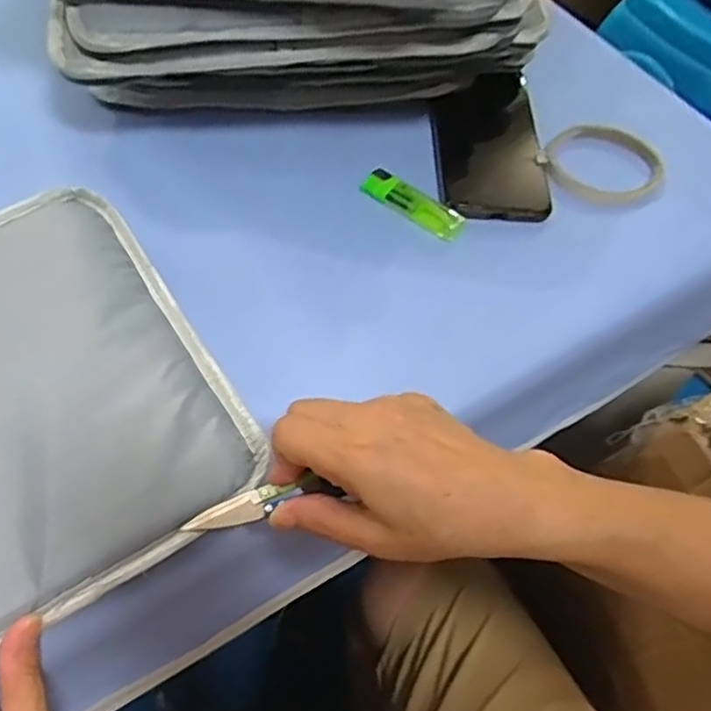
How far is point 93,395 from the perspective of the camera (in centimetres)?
36.4

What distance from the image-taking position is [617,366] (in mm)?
567

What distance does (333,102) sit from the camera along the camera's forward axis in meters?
0.565

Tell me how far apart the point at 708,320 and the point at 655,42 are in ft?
3.125

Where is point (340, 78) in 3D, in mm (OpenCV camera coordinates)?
(-17, -200, 529)

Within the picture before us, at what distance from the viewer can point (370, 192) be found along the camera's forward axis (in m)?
0.532

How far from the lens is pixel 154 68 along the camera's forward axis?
1.541 feet

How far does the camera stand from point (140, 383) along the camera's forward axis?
1.214ft

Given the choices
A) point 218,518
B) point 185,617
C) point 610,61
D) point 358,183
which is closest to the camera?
point 218,518

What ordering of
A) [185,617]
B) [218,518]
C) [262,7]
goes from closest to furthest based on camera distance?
[218,518], [185,617], [262,7]

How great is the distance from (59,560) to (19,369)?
114 mm

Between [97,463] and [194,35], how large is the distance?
295 millimetres

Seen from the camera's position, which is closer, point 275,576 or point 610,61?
point 275,576

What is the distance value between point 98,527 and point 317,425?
0.128 metres

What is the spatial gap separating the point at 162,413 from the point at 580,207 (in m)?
0.353

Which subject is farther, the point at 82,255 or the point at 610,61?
the point at 610,61

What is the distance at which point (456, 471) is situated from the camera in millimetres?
300

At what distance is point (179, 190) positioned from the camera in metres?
0.502

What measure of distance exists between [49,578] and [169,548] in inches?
2.45

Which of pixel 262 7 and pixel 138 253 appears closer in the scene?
pixel 138 253

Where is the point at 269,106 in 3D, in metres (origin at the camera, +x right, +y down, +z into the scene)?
(-0.073, -0.192, 0.553)

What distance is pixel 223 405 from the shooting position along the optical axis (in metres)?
0.368

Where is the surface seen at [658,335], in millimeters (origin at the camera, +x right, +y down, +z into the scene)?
(229, -10, 580)
